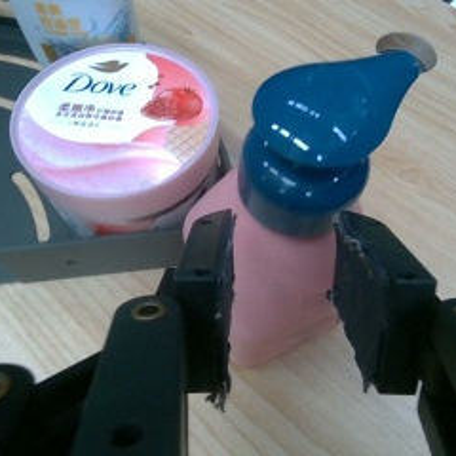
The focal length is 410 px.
is the Dove tub near (x=114, y=139) too wide for a gripper opening of 16 centimetres? (Y/N)

N

The Dove tub near (x=114, y=139) doesn't move. Which way, right or left, does the pink bottle near (x=323, y=103) need to travel in the image to reach it?

Left

Against the Dove tub near (x=114, y=139), is the pink bottle near (x=323, y=103) nearer to or farther from the camera? Reply closer or farther.

Closer

